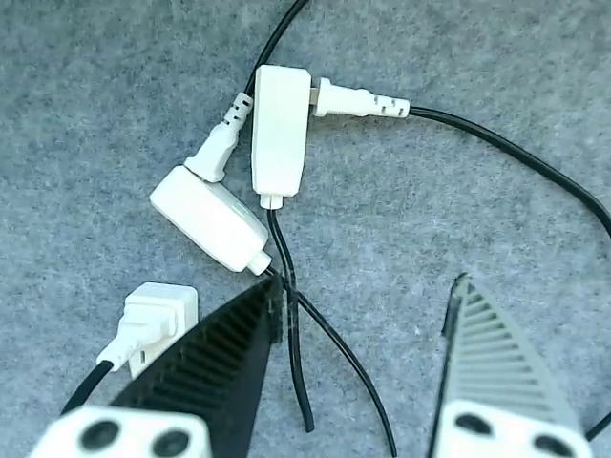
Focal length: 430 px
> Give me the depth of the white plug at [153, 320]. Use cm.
Depth: 18.9 cm.
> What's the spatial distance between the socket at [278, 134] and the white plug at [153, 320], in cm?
9.8 cm
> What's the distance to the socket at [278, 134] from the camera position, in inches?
Somewhere near 6.3 in.
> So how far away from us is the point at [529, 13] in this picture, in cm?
Around 16.9 cm.
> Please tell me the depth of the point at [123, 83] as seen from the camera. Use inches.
Close to 7.4 in.
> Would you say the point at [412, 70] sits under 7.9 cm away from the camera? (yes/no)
no
